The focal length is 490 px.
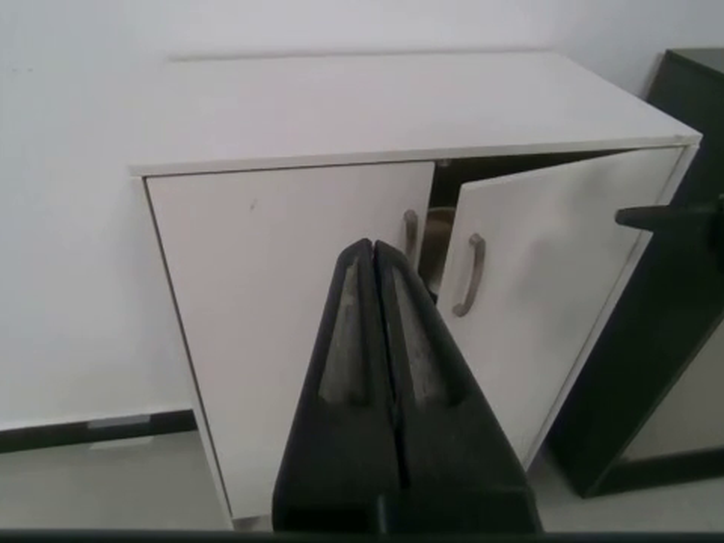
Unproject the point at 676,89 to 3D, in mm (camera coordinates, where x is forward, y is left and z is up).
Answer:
(697, -431, 250)

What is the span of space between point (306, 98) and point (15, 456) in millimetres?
921

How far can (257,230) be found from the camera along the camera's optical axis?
0.446 m

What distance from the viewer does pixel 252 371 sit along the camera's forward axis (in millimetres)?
566

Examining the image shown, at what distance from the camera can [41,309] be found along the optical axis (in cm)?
74.0

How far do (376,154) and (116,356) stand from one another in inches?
25.78

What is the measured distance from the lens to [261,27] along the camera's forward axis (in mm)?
574

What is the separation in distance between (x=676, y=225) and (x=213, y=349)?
44.9 centimetres

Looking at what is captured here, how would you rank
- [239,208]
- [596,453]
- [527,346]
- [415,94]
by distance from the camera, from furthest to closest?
[596,453] > [527,346] > [415,94] > [239,208]

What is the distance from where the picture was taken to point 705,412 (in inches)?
32.66

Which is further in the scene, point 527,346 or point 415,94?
point 527,346

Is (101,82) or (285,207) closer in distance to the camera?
(285,207)

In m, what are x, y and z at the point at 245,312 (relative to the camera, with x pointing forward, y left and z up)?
(0.505, 0.123, -0.043)

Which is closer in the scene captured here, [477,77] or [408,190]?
[408,190]

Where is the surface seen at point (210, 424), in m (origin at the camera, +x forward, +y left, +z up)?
(0.617, 0.196, -0.197)

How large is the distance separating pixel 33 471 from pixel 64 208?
22.65 inches

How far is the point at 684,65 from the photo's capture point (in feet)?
2.245

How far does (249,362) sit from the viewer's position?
556 millimetres

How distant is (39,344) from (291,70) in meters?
0.616

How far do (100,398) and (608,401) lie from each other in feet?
3.021

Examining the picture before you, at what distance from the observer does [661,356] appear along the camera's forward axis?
75.3cm

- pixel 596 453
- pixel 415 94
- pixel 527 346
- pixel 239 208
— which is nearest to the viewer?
pixel 239 208

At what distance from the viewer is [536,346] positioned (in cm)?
67.6
